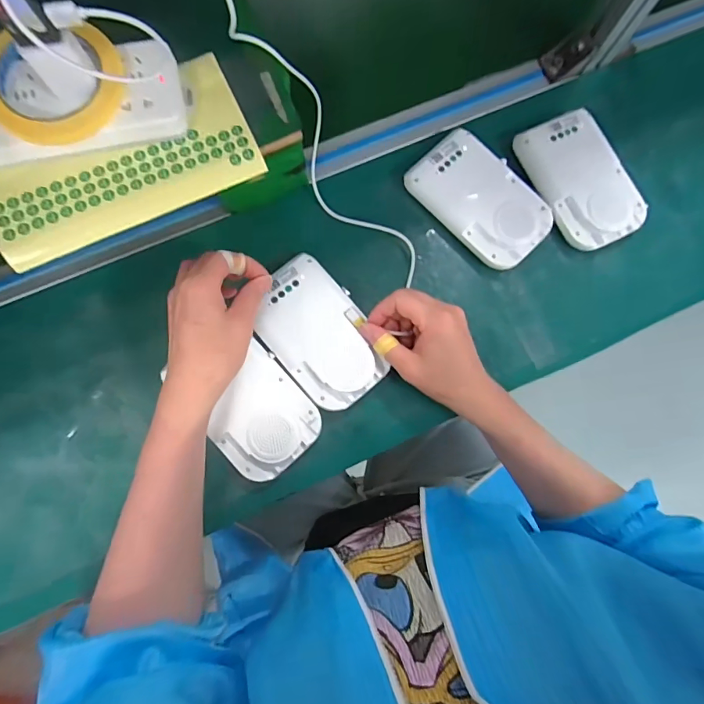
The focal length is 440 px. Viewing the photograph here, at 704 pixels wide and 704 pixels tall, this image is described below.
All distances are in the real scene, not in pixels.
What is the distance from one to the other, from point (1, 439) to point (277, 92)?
0.429 m

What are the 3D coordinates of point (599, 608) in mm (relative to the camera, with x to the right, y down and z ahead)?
(153, 158, 274)

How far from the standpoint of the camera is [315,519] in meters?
0.568

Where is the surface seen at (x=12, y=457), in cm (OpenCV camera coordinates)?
(-33.9, 10.5, 44.3)

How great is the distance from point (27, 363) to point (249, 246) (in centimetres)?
25.7

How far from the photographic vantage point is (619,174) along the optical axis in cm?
48.2

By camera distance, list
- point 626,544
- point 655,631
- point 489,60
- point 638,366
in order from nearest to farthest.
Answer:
1. point 655,631
2. point 626,544
3. point 489,60
4. point 638,366

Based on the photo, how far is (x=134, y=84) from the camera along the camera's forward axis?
0.347 metres

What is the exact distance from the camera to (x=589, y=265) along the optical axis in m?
0.488

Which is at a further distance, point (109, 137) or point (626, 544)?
point (626, 544)

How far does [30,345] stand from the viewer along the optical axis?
1.498 feet

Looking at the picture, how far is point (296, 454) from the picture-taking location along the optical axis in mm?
427

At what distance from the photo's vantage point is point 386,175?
1.608 feet

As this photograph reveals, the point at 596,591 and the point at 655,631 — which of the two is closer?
the point at 655,631

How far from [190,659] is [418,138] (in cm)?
53.5

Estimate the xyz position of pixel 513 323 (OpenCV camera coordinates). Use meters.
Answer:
(0.174, -0.031, 0.479)

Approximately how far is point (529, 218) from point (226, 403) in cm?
36.3

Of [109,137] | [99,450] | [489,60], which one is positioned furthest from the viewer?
[489,60]

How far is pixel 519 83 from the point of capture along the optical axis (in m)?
0.511

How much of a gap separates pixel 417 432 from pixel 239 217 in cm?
29.7

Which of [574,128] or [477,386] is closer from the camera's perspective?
[477,386]

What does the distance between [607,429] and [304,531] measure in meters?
1.868

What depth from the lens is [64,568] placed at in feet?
1.382
